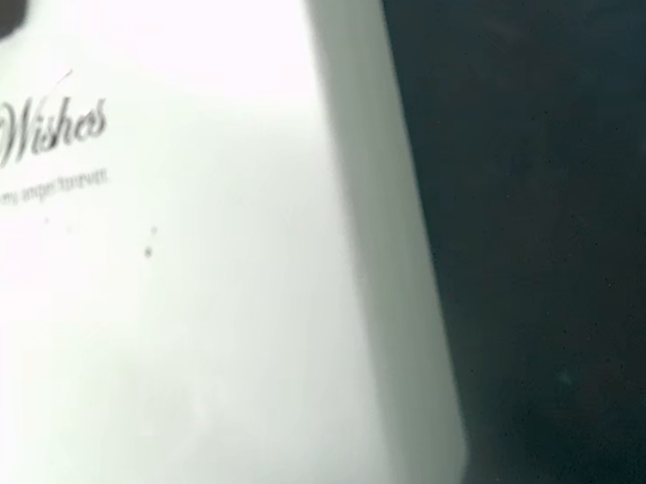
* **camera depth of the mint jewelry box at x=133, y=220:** 3 inches
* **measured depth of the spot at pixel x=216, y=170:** 3 inches
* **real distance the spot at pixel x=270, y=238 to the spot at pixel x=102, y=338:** 1 inch
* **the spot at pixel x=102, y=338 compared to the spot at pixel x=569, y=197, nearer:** The spot at pixel x=102, y=338
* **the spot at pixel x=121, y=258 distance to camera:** 3 inches
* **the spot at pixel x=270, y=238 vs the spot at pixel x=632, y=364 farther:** The spot at pixel x=632, y=364
